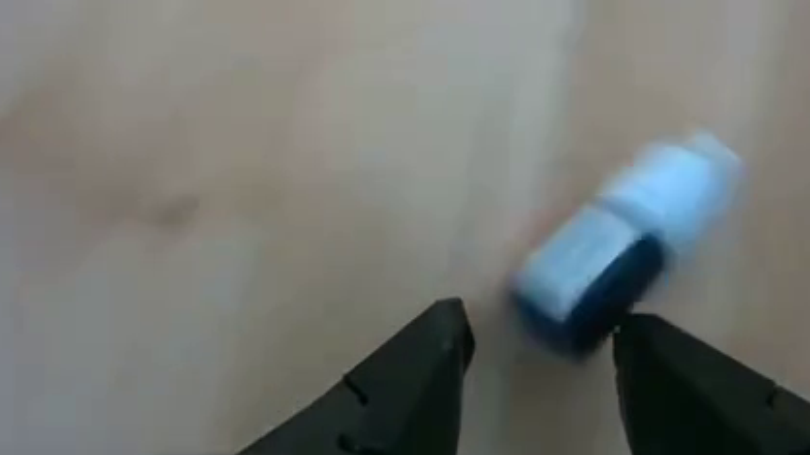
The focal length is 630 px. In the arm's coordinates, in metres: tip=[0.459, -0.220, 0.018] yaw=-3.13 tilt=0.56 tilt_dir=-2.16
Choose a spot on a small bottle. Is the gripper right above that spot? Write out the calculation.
Small bottle: at (584, 277)
Where the gripper would land: (541, 333)
Error right in the image ≈ 0.004 m
Error up in the image ≈ 0.009 m
Image right, in the arm's axes = (cos(yaw), sin(yaw)) = (cos(-3.13), sin(-3.13)) = (-1.000, -0.012)
Image up, in the arm's axes = (-sin(yaw), cos(yaw)) = (0.012, -1.000)
Move = error right × image right + error up × image up = 0.004 × (-1.000, -0.012) + 0.009 × (0.012, -1.000) = (-0.004, -0.009) m
New position = tip + move = (0.459, -0.220) + (-0.004, -0.009) = (0.455, -0.229) m
Length of the move = √((-0.004)² + (-0.009)²) = 0.010 m
Lined up (within 0.02 m)? 0.010 < 0.02, so yes
